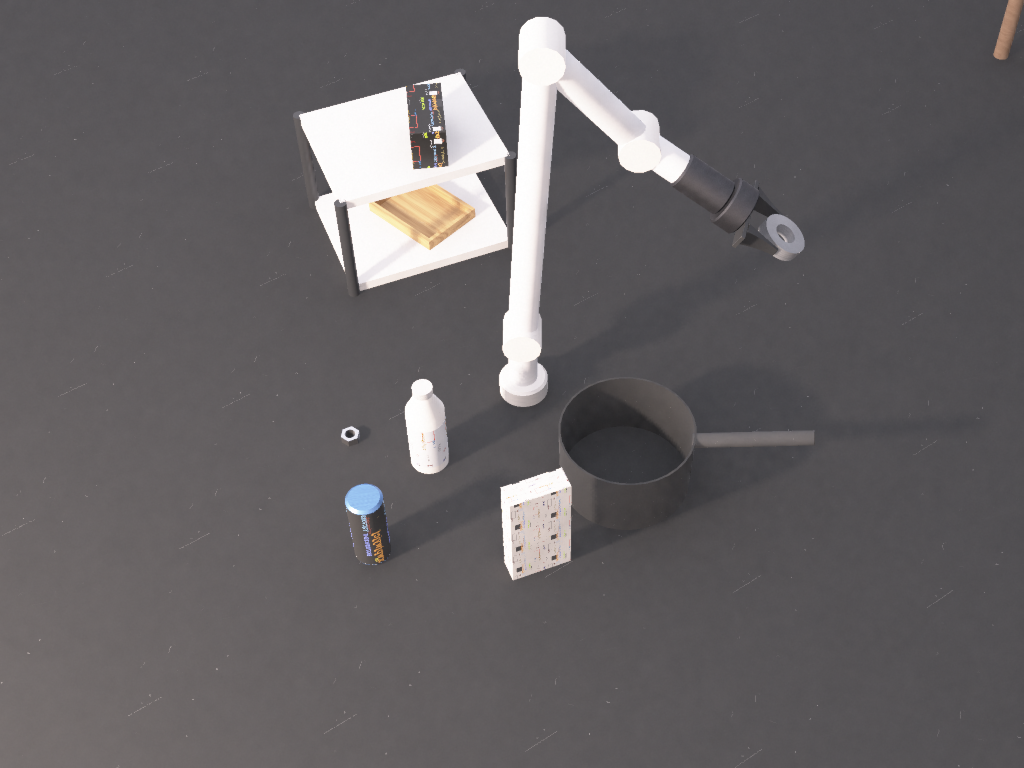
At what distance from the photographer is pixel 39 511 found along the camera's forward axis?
2150 mm

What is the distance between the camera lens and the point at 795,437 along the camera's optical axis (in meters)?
2.03

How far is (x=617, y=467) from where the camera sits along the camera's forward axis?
217.1cm

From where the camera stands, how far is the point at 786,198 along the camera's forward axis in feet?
8.37

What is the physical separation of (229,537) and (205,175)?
32.02 inches

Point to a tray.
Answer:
(425,214)

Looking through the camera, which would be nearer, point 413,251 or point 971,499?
point 971,499

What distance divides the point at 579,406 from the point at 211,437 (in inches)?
22.74

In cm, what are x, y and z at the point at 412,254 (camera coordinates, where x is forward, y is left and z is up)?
(245.9, 17.1, 22.2)

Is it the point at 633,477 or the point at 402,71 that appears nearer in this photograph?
the point at 633,477

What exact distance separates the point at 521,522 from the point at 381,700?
0.999ft

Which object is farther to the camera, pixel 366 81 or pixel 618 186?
pixel 366 81

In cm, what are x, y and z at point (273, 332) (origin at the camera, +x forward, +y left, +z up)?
(237.3, 39.5, 8.5)

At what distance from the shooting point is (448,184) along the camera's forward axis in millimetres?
2572

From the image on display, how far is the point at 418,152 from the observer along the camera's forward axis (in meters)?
2.29

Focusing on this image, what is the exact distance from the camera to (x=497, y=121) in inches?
106.64

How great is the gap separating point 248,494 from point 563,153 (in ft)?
2.98

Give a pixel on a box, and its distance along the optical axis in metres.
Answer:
(427,126), 2.271 metres

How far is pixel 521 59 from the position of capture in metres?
1.75
